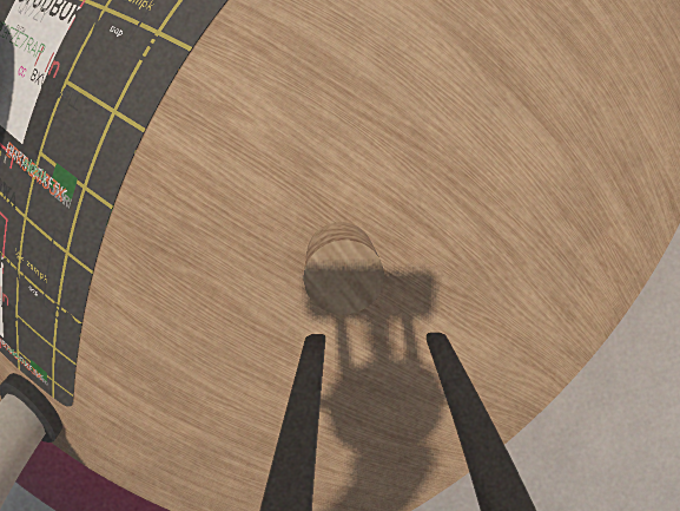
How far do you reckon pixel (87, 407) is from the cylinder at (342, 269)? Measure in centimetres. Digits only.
29.2
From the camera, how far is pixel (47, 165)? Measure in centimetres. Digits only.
14.6
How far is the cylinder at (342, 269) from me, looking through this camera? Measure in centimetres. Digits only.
14.8
